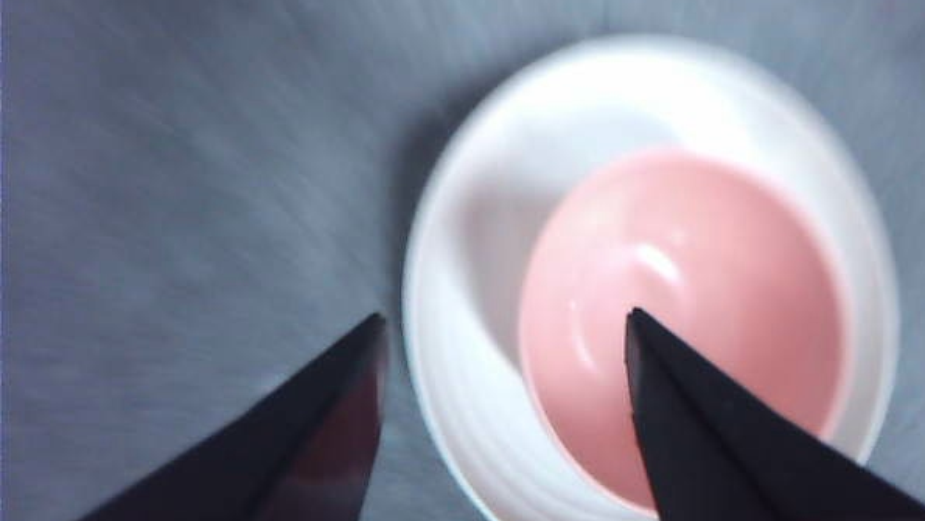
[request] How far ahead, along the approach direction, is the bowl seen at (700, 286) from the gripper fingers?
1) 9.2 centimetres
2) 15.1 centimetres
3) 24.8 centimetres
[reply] 2)
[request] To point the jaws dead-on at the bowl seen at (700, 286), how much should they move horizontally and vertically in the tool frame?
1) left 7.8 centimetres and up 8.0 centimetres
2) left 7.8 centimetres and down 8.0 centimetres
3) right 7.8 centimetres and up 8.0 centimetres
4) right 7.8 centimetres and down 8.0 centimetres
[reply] 4)
